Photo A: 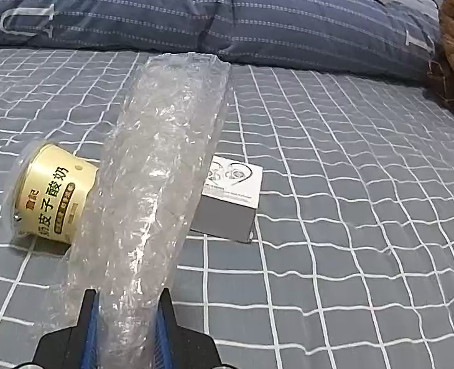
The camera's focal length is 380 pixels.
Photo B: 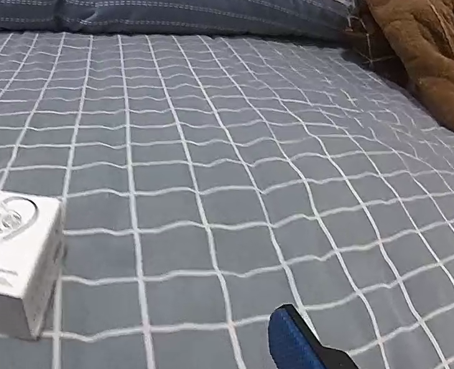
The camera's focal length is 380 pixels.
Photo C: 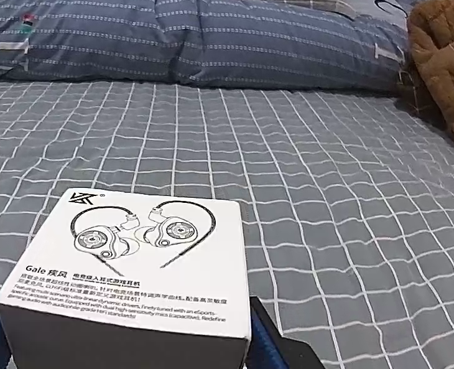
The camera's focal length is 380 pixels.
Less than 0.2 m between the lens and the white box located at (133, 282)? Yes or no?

yes

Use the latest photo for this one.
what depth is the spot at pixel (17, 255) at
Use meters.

I'd estimate 0.333 m.

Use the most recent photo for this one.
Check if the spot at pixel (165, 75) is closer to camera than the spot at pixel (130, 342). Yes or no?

no

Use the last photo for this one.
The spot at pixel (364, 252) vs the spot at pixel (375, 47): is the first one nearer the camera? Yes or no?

yes

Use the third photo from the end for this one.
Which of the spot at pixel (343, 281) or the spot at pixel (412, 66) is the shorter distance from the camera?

That would be the spot at pixel (343, 281).

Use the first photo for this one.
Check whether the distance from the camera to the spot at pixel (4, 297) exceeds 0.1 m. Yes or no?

yes

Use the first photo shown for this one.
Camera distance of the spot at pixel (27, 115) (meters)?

About 0.494 m from the camera.

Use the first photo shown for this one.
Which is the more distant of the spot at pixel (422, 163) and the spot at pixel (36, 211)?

It's the spot at pixel (422, 163).

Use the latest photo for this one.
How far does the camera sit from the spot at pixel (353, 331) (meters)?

0.313 m, roughly.

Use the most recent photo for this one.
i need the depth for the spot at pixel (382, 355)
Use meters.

The depth is 0.294 m.

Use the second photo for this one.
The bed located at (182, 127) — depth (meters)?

Depth: 0.373 m.

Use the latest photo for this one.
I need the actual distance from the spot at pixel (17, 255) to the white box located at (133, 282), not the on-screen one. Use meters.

That's roughly 0.296 m.

